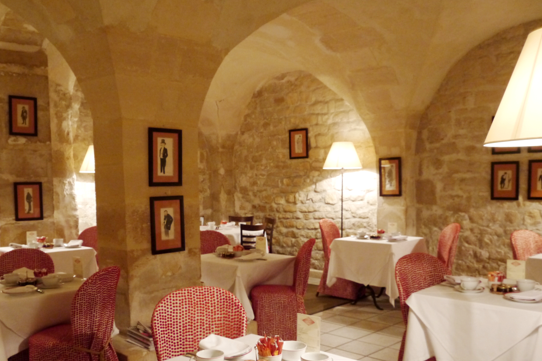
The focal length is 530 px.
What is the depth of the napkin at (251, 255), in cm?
498.8
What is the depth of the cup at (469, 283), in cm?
332.2
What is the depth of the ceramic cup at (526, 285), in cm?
316.6
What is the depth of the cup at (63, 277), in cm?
366.1
